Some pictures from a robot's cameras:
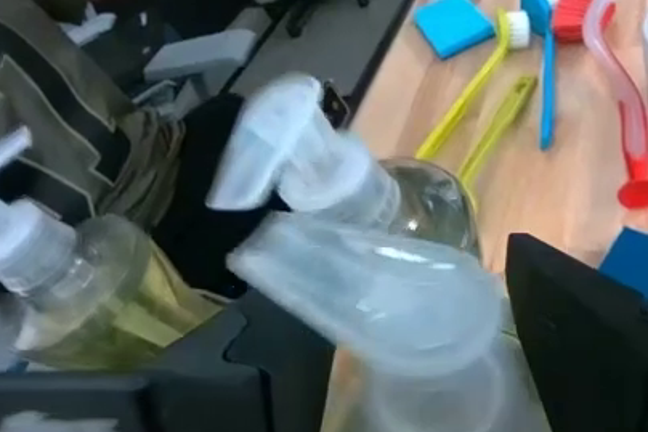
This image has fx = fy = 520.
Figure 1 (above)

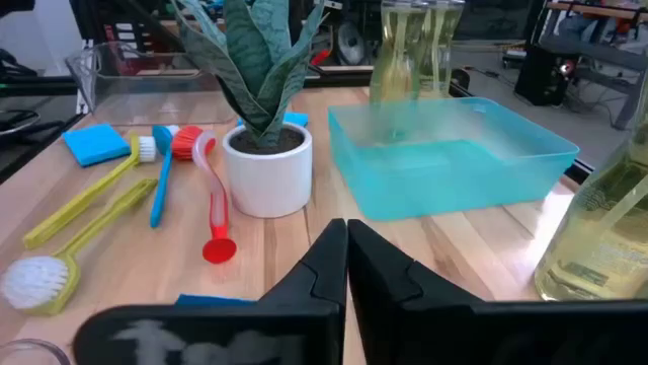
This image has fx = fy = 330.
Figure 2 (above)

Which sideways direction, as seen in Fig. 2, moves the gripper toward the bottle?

right

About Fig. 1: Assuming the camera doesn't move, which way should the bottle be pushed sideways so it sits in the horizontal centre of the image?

right

